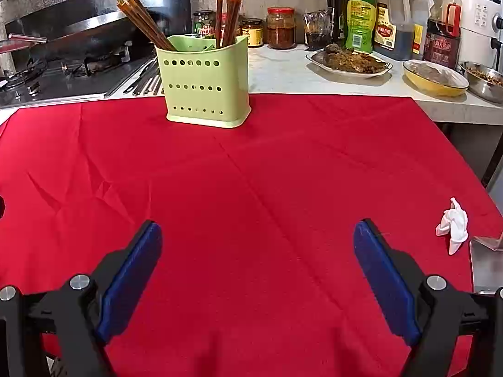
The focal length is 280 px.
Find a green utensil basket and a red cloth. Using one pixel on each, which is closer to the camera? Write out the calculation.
Green utensil basket: pixel (202, 78), depth ≈ 41.8 cm
Red cloth: pixel (259, 310), depth ≈ 21.4 cm
Compare the depths: 21.4 < 41.8
Closer: red cloth
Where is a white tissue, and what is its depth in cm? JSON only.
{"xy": [453, 223], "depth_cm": 24.5}
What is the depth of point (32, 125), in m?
0.497
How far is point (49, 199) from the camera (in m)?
0.318
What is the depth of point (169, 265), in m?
0.252
